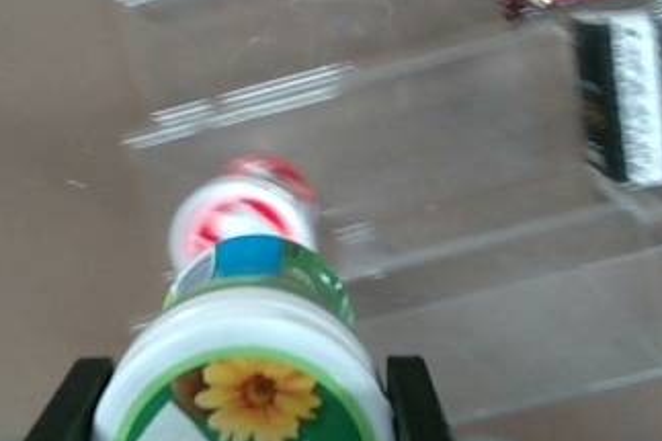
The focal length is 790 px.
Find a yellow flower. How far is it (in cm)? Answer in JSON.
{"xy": [259, 398], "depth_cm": 13.3}
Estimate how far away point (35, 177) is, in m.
0.509
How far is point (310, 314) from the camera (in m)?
0.142
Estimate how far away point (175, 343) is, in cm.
13.3
